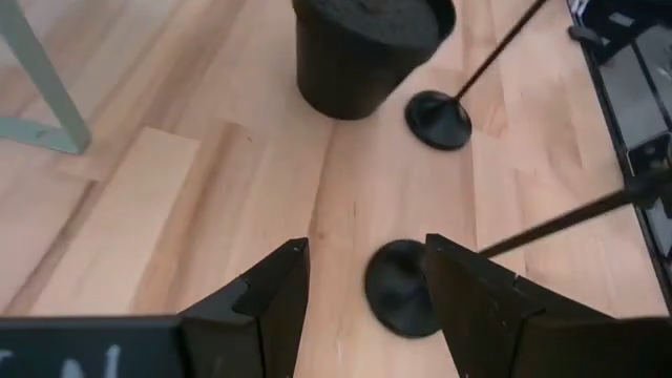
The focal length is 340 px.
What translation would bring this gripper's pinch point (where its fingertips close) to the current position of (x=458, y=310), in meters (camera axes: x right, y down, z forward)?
(0.019, 0.009, -0.028)

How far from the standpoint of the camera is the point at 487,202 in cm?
30.4

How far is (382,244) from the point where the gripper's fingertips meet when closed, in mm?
150

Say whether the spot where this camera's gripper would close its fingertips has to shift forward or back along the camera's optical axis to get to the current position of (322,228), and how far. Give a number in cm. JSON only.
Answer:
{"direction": "forward", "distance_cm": 13.9}

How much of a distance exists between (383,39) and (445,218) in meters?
0.149

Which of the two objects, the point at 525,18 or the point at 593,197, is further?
the point at 593,197

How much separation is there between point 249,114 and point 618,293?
0.356 metres

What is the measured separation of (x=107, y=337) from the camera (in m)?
0.034

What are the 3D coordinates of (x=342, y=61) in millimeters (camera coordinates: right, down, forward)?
(3, -89, 231)

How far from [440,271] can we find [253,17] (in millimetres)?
326

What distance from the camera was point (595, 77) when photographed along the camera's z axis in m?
0.462

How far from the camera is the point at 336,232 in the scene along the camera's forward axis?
0.823ft

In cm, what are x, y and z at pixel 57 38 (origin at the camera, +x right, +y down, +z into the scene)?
(-21.7, -11.9, 25.9)

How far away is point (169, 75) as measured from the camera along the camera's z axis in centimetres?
27.2

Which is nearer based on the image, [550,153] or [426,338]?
[426,338]

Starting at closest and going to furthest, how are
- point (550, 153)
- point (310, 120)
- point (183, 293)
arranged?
1. point (183, 293)
2. point (310, 120)
3. point (550, 153)

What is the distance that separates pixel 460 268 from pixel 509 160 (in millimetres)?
298

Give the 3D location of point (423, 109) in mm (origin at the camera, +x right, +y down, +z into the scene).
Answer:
(81, -79, 324)

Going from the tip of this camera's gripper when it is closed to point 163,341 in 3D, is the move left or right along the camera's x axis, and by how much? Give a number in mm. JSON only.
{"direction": "left", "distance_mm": 28}

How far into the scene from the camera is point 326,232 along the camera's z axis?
24.8 cm

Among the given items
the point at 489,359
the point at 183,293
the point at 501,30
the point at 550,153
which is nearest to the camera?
the point at 489,359

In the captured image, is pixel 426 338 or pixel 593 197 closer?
pixel 426 338

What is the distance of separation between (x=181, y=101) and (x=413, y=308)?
0.761 ft

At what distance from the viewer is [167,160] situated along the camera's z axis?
239mm

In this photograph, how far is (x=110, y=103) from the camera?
0.247 m

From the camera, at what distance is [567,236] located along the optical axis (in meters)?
0.313

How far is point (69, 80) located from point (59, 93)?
76 millimetres
